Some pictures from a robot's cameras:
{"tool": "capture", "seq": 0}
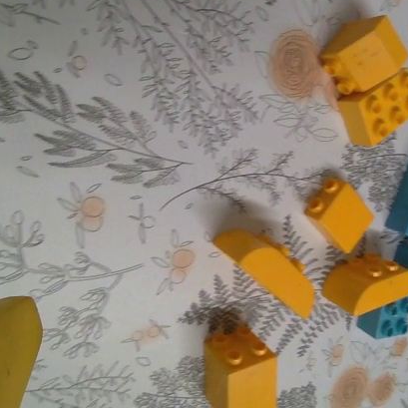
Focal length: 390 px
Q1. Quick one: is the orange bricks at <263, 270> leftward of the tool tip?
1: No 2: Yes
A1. 1

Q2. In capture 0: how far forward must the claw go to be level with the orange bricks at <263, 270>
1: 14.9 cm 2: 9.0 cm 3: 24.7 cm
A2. 2

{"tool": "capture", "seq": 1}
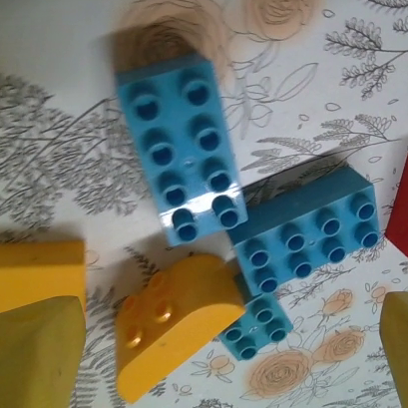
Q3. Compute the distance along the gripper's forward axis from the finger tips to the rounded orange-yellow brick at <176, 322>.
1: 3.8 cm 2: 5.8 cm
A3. 1

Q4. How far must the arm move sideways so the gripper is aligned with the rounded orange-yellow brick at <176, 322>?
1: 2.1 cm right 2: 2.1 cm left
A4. 2

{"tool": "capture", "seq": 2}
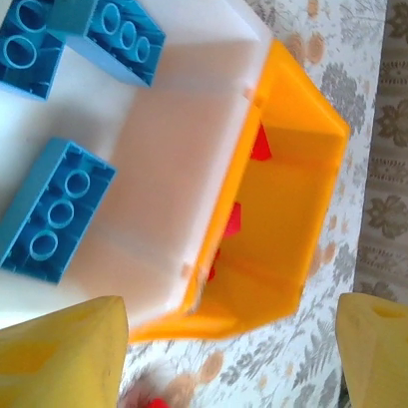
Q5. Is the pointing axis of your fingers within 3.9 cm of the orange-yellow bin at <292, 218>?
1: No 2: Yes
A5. 1

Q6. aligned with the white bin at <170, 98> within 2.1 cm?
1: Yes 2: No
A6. 2

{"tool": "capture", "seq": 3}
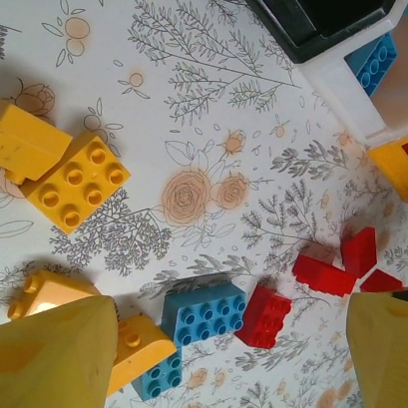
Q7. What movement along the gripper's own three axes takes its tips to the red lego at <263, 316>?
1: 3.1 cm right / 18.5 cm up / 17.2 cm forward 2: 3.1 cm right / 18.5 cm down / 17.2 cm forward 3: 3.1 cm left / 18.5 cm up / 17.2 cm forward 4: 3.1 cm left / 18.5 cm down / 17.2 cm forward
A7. 2

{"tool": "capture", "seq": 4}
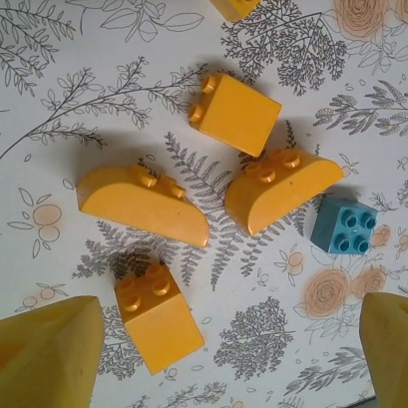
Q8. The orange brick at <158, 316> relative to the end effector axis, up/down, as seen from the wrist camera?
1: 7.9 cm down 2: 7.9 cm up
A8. 1

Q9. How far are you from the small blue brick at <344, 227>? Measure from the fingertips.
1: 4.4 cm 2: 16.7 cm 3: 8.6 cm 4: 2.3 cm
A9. 2

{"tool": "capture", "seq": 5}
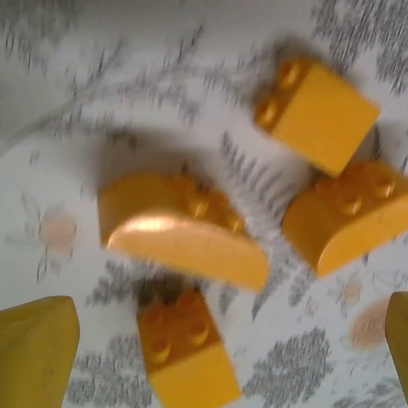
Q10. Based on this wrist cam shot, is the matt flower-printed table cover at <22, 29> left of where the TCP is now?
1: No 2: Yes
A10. 2

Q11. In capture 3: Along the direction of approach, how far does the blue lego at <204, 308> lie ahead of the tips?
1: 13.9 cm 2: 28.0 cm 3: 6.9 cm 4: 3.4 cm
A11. 1

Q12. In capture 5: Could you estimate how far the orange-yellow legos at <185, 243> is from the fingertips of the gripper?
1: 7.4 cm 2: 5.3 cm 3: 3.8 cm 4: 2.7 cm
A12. 3

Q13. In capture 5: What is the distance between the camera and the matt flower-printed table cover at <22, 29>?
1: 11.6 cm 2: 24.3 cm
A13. 1

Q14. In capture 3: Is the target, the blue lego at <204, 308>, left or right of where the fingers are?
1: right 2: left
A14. 2

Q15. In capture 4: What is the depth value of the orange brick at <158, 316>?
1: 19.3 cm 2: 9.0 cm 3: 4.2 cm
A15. 1

